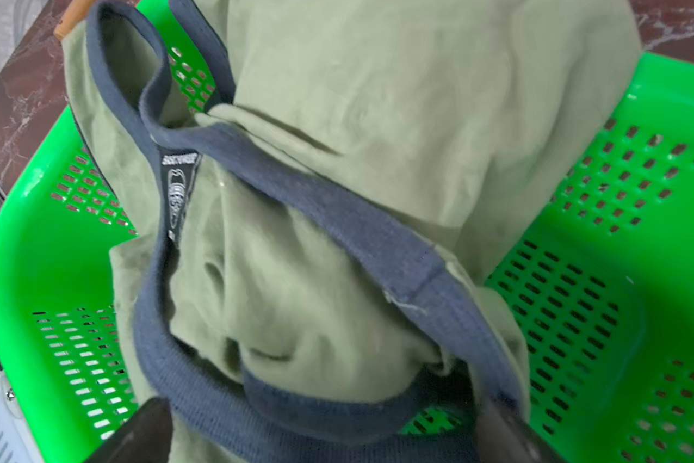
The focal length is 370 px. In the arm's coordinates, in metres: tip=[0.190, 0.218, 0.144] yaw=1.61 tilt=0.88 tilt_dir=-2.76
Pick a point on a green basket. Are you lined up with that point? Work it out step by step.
Green basket: pixel (668, 282)
Where the gripper would land, going straight down: (412, 379)
Error right in the picture ~ 0.121 m
Error up in the picture ~ 0.042 m
Picture right, in the arm's axes = (cos(yaw), sin(yaw)) = (cos(1.61), sin(1.61)) = (-0.039, 0.999)
Picture up, in the arm's axes = (-sin(yaw), cos(yaw)) = (-0.999, -0.039)
Move = error right * picture right + error up * picture up = 0.121 * (-0.039, 0.999) + 0.042 * (-0.999, -0.039) = (-0.047, 0.119) m
New position = tip + move = (0.190, 0.218) + (-0.047, 0.119) = (0.143, 0.337) m
Length of the move = sqrt((-0.047)**2 + 0.119**2) = 0.128 m
Lined up (within 0.02 m)? 0.128 >= 0.02, so no
